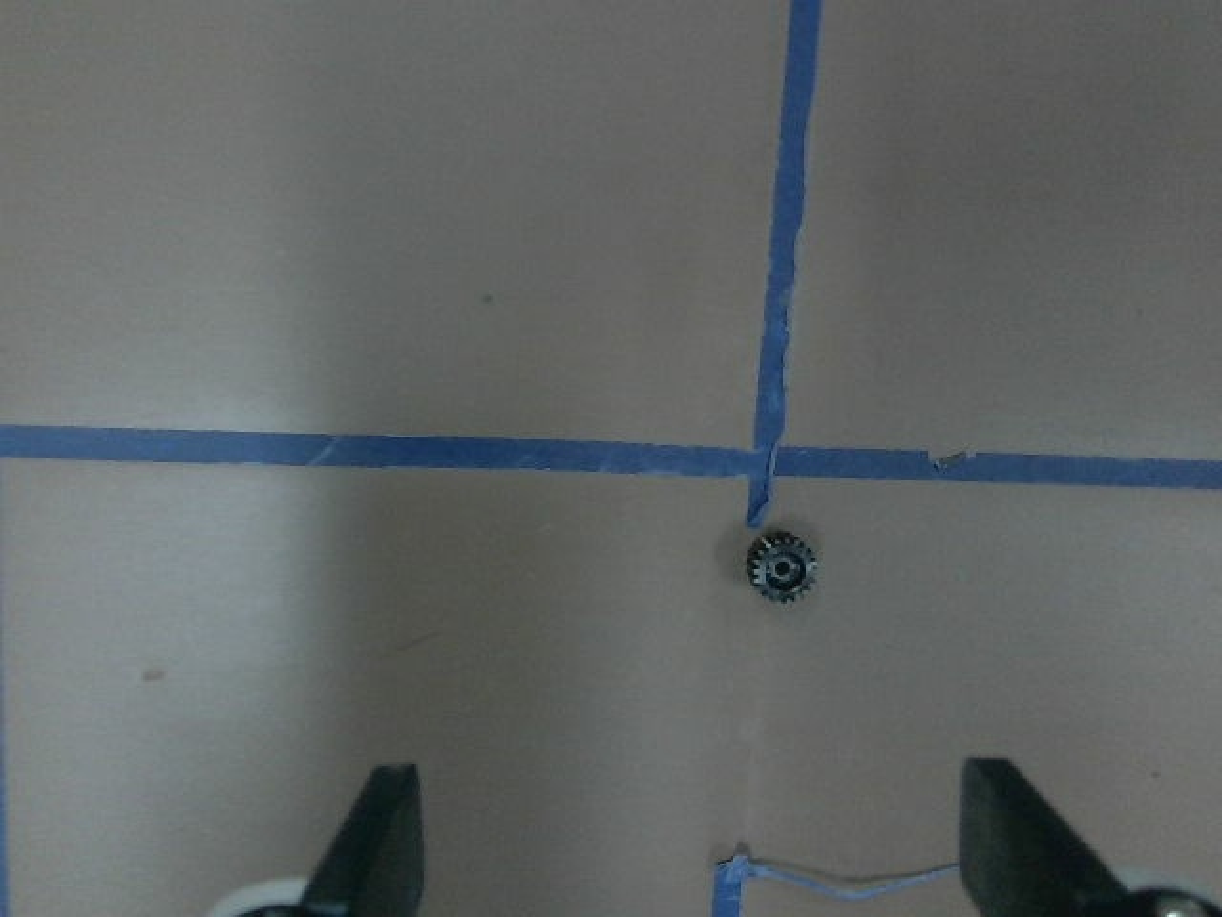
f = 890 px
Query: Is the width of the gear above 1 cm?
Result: Yes
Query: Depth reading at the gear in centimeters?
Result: Approx. 29.1 cm
